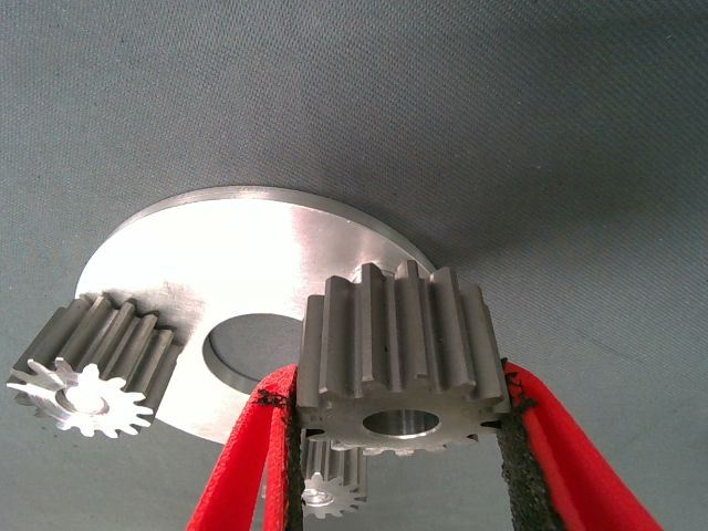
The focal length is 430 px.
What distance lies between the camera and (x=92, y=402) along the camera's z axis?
128mm

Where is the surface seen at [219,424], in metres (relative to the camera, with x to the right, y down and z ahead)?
(-0.061, 0.072, 0.184)

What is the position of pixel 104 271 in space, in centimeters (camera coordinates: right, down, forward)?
(-7.9, 0.4, 13.0)

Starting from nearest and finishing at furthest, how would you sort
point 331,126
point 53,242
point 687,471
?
1. point 331,126
2. point 53,242
3. point 687,471

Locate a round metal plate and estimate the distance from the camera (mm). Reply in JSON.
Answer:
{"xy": [221, 278], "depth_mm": 132}

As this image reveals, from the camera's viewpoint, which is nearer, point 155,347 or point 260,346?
point 155,347

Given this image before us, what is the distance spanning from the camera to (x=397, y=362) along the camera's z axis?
0.07 m

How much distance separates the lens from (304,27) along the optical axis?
9.8cm

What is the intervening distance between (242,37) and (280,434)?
0.09 metres

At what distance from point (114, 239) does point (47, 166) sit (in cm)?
2.6

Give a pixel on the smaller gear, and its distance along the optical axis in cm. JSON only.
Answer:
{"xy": [401, 360], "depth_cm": 7.5}

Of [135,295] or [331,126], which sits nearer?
[331,126]

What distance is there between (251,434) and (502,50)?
0.326ft

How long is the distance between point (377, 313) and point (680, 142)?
0.10m

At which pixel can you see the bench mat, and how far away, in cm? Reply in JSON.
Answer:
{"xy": [498, 133], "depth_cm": 11.1}

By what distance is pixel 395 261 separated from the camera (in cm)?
12.7

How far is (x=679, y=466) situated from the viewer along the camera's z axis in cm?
20.9

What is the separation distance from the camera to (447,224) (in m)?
0.13

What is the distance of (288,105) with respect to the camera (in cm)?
10.7

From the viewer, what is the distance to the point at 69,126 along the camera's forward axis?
110 mm
